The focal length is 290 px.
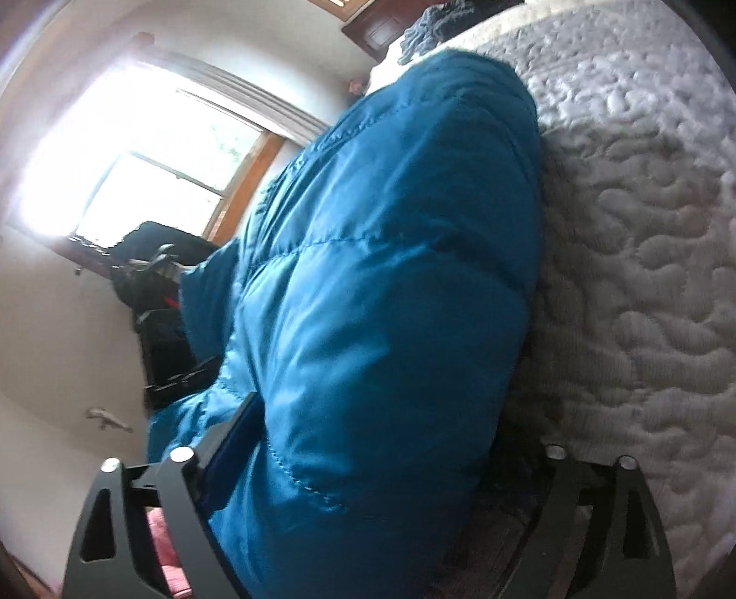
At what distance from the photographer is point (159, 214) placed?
1.486 meters

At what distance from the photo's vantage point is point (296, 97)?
2.002 m

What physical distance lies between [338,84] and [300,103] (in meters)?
0.655

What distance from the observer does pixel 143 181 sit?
139.0cm

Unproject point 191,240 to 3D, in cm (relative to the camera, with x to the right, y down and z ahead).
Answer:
(-91.2, -31.5, 126.3)

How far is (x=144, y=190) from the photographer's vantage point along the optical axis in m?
1.403

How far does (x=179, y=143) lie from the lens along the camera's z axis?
5.113 feet

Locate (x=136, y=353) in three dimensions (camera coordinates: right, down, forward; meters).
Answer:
(-1.257, 0.273, 1.158)

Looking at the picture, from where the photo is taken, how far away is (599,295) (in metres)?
0.091

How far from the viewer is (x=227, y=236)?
5.584ft

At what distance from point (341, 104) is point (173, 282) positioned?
88.62 inches

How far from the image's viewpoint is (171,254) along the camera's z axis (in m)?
1.142

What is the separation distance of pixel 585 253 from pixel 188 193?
2.156m

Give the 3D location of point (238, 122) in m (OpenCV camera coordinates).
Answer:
(-1.069, -1.484, 1.879)

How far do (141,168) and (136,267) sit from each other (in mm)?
949

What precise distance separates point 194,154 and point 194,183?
26.2 cm

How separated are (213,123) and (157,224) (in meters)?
1.176

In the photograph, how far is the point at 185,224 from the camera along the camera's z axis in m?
1.610

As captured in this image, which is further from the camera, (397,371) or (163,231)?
(163,231)
